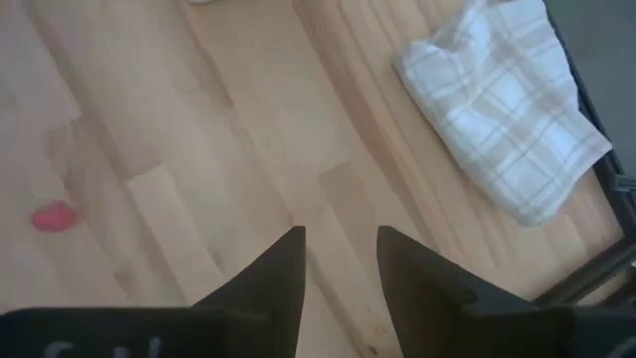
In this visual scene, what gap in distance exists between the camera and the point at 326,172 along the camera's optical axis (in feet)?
1.197

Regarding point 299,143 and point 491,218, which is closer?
point 299,143

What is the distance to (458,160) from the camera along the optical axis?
0.374 meters

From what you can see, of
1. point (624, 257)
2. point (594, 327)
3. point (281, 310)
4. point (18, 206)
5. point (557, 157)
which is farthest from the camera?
point (624, 257)

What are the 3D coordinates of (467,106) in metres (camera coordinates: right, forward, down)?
(0.170, 0.358, -0.083)

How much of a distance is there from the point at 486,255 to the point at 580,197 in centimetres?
15.7

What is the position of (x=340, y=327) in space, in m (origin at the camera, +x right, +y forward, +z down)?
(0.029, 0.369, 0.168)

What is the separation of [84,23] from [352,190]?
0.330 m

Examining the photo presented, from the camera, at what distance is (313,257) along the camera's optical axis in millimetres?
363

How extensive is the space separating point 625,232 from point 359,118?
40.4cm

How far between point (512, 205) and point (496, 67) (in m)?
0.162

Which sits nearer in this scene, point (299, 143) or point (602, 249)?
point (299, 143)

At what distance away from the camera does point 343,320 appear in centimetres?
37.0

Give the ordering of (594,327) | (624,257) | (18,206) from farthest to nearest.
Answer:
(624,257) > (18,206) > (594,327)

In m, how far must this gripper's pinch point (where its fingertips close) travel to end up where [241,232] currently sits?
0.257

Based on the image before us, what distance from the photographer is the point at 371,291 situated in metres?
0.376

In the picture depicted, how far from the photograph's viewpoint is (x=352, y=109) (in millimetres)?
372

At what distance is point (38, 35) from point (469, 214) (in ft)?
1.680

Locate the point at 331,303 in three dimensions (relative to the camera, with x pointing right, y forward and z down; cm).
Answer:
(1.8, 36.7, 14.0)

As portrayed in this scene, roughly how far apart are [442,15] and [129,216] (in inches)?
17.00

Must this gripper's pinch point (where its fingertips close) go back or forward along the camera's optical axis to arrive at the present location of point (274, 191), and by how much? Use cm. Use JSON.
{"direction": "forward", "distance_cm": 24.4}

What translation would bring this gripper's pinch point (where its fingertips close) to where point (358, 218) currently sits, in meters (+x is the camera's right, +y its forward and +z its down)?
(0.039, 0.264, 0.024)

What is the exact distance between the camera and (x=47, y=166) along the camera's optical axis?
0.315 meters

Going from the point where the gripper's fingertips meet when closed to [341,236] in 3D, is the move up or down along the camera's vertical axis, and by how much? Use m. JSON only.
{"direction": "down", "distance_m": 0.044}

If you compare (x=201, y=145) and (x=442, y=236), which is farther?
(x=442, y=236)

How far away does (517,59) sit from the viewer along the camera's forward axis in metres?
0.381

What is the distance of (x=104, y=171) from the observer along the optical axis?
0.325 metres
